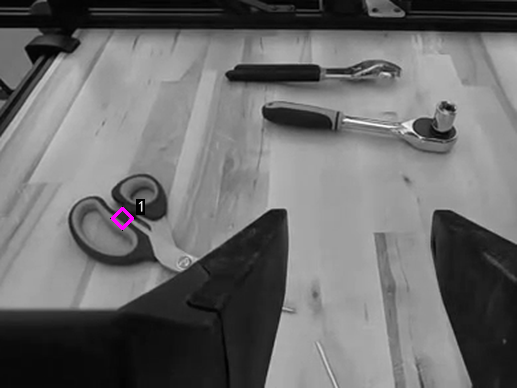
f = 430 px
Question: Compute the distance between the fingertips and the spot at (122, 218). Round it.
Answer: approx. 30 centimetres

